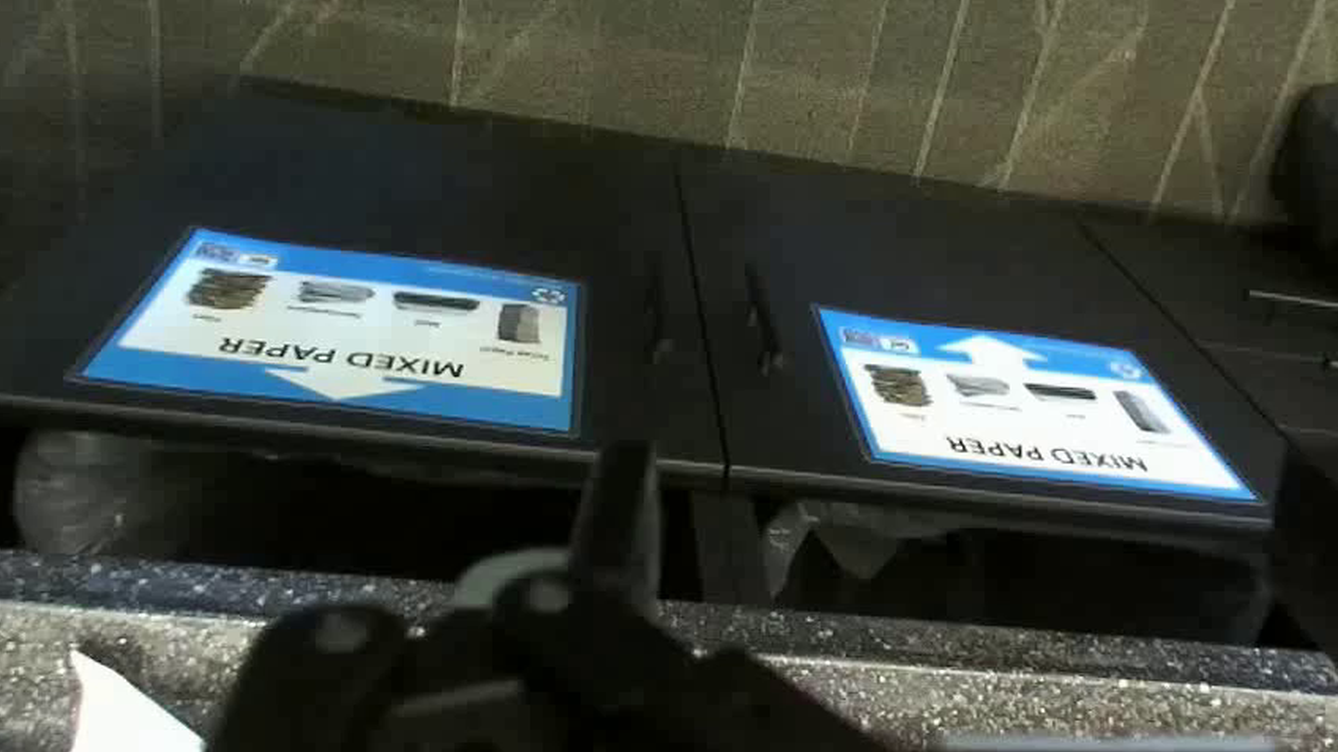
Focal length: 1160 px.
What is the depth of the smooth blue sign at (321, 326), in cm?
74.7
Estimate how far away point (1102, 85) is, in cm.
136.6
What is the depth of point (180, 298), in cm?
76.3
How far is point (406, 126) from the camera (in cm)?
117.6
